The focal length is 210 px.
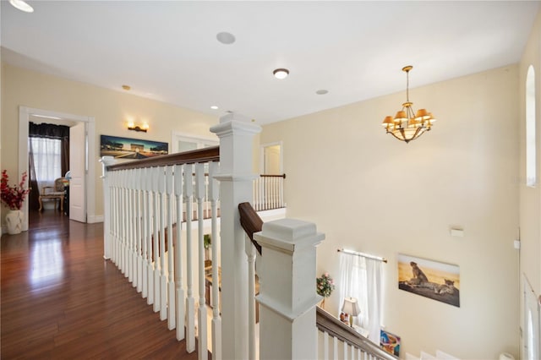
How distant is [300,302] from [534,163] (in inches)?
147

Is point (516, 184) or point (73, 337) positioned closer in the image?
point (73, 337)

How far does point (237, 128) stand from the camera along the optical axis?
735 millimetres

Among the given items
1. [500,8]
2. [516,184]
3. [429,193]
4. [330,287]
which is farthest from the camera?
[330,287]

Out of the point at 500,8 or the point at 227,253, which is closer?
the point at 227,253

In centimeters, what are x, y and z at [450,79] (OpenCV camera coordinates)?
(309, -174, 364)

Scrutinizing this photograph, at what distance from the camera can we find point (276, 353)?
54 cm

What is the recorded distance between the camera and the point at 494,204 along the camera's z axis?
329 centimetres

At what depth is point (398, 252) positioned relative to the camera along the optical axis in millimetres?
4176

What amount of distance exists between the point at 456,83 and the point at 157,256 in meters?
4.97

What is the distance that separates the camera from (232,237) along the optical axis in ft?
2.50

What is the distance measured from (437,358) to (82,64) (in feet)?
25.1

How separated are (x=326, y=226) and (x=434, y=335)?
2679 mm

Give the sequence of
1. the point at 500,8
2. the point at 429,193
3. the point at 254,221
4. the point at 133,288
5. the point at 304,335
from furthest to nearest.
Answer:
the point at 429,193
the point at 500,8
the point at 133,288
the point at 254,221
the point at 304,335

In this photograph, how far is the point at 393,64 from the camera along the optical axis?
126 inches

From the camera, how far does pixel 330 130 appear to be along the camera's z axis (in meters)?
5.24

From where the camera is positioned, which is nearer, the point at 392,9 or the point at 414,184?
the point at 392,9

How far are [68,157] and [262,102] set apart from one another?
6046mm

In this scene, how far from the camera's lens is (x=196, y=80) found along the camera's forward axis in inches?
150

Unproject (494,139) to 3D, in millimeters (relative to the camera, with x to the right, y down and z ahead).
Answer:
(3470, -634, 3273)

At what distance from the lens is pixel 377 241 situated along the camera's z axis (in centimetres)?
444

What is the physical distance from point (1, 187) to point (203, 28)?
3.90m

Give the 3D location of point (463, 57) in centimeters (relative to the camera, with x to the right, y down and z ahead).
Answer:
(276, -174, 302)
